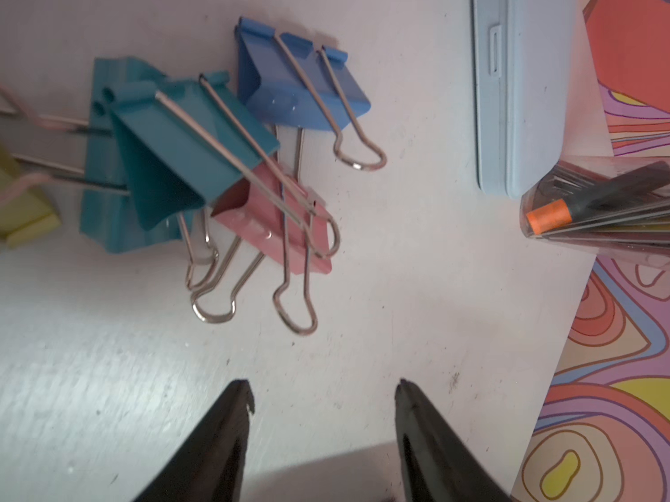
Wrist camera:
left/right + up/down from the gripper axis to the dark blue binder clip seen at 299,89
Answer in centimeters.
0.8 centimeters to the left and 8.2 centimeters up
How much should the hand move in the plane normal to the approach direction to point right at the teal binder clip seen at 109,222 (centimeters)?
5.9 centimeters to the left and 5.2 centimeters up
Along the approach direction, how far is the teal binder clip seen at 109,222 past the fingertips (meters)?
0.013 meters
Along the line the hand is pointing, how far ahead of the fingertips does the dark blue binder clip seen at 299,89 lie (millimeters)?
56 millimeters
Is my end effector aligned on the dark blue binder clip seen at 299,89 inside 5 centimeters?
no
